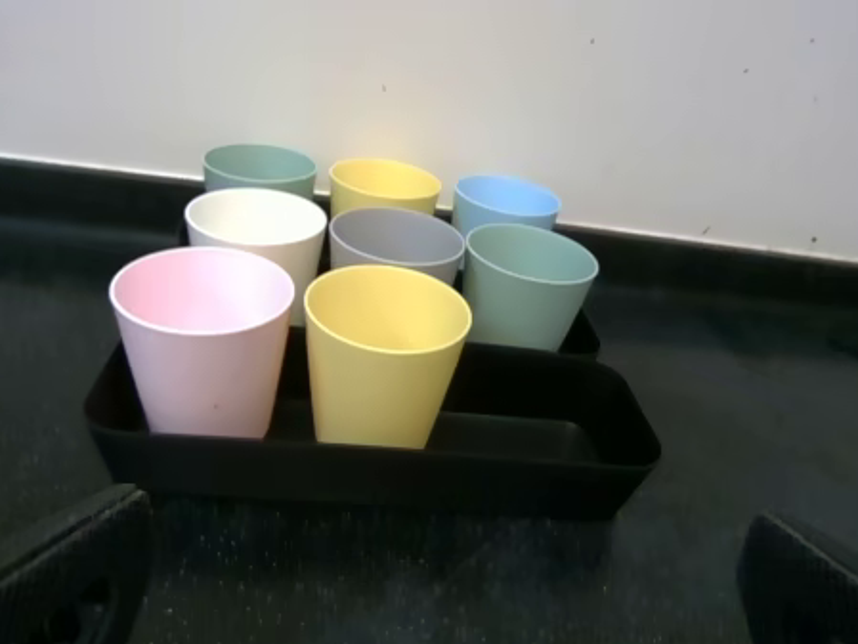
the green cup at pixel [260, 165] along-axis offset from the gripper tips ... 36.5 centimetres
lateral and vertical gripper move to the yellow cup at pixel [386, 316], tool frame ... Left 2.7 centimetres, down 4.8 centimetres
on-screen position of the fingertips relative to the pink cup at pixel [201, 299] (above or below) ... Below
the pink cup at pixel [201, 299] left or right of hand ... Left
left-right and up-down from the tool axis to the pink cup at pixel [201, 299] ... Left 11.4 centimetres, down 3.7 centimetres
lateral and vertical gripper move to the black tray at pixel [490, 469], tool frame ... Right 2.3 centimetres, down 9.5 centimetres
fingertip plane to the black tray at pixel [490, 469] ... 14.9 centimetres
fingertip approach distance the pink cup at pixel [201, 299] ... 19.5 centimetres
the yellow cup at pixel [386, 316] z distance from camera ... 30.3 centimetres
